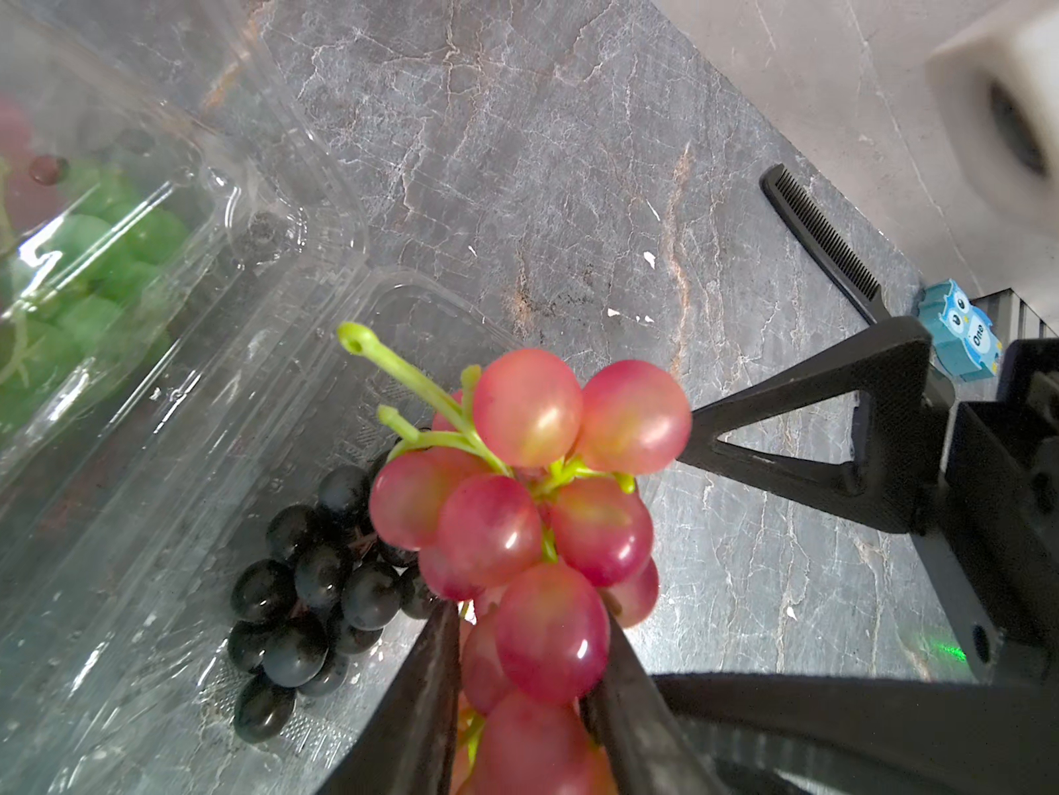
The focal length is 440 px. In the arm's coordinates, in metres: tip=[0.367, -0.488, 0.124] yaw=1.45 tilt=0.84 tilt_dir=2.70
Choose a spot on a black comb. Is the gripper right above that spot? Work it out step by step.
Black comb: pixel (821, 240)
Going straight down, the gripper lands at: (520, 632)
Error right in the picture: about 0.272 m
Error up in the picture: about 0.215 m
Picture right, in the arm's axes = (cos(yaw), sin(yaw)) = (cos(1.45), sin(1.45)) = (0.121, 0.993)
Picture up, in the arm's axes = (-sin(yaw), cos(yaw)) = (-0.993, 0.121)
Move = error right * picture right + error up * picture up = 0.272 * (0.121, 0.993) + 0.215 * (-0.993, 0.121) = (-0.181, 0.296) m
New position = tip + move = (0.367, -0.488) + (-0.181, 0.296) = (0.186, -0.192) m
Distance to move = sqrt((-0.181)^2 + 0.296^2) = 0.347 m
Lined up (within 0.02 m)? 0.347 >= 0.02, so no
